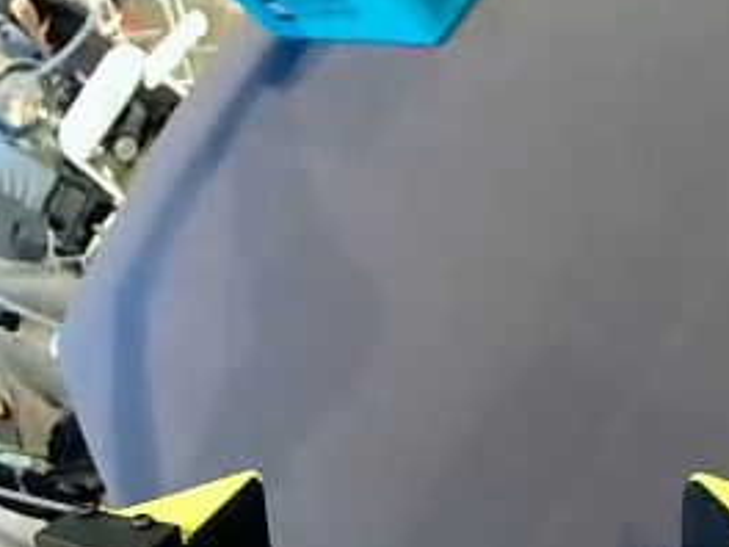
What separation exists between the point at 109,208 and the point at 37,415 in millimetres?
1436

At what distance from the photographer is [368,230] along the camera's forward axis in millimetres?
511

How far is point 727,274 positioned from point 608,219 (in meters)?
0.09

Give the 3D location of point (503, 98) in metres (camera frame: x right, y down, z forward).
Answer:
(0.115, -0.150, 0.469)

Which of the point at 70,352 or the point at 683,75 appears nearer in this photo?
the point at 683,75

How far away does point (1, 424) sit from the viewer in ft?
11.07

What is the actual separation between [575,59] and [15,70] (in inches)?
135.19

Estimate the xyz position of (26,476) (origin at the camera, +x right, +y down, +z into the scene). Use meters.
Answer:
(-1.967, 1.106, 2.748)

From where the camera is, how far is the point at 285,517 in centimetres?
45.0

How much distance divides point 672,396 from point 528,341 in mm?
104

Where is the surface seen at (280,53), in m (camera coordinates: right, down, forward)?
(-0.130, -0.313, 0.794)

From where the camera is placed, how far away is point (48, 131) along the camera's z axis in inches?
118.56

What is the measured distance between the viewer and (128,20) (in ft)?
15.09

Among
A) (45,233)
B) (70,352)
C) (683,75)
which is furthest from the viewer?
(45,233)

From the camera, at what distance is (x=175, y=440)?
0.60 meters

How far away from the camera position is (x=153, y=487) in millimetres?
596

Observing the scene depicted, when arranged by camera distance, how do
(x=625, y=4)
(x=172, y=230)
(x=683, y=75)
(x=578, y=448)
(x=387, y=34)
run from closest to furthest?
(x=578, y=448)
(x=683, y=75)
(x=625, y=4)
(x=387, y=34)
(x=172, y=230)

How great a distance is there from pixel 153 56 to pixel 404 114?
2.38m

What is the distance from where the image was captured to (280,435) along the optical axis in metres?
0.49

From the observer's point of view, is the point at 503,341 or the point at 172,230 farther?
the point at 172,230

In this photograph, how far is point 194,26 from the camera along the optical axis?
249.0 centimetres

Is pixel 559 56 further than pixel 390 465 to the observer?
Yes

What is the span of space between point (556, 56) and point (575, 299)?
0.22m
